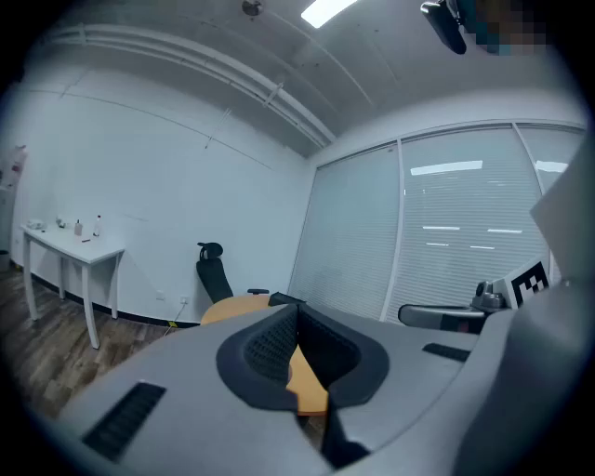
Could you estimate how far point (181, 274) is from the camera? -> approx. 133.4 cm
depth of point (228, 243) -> approx. 165.0 cm
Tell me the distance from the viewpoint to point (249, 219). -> approx. 180.7 cm
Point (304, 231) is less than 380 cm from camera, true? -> yes
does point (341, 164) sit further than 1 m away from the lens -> yes
